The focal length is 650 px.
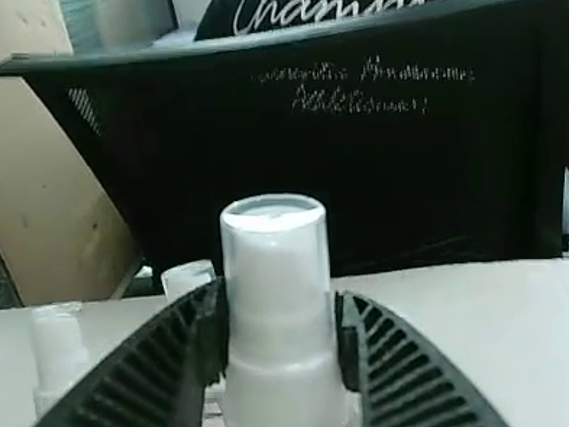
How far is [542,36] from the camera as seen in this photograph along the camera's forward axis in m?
0.477

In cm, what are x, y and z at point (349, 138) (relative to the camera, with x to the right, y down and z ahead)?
(5.4, -6.3, 54.1)

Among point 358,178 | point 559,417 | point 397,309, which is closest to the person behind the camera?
point 559,417

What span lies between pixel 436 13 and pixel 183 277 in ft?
0.949

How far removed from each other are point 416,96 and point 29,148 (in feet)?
3.236

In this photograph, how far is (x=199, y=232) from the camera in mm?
617

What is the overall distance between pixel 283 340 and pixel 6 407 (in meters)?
0.349

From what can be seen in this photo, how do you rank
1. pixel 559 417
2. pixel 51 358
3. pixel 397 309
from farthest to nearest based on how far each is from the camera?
pixel 397 309, pixel 559 417, pixel 51 358

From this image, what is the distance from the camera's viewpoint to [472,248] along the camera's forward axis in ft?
2.194

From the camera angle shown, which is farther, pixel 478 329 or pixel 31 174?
pixel 31 174

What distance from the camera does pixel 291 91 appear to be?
1.628 feet

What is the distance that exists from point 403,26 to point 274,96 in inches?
4.49

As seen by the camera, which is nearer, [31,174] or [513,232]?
[513,232]

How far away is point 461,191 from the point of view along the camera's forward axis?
61.0 cm

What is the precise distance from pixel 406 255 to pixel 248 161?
8.38 inches

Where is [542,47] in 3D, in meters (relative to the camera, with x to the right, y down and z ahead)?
(0.193, -0.124, 0.485)

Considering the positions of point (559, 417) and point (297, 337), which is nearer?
point (297, 337)

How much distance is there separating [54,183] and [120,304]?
36.50 inches

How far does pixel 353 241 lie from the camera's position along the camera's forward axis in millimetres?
644

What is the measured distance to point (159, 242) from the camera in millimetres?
637

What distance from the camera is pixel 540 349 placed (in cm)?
38.3

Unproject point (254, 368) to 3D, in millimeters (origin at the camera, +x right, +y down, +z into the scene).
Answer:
(-6, 31, 130)

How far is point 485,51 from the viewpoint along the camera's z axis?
0.482m
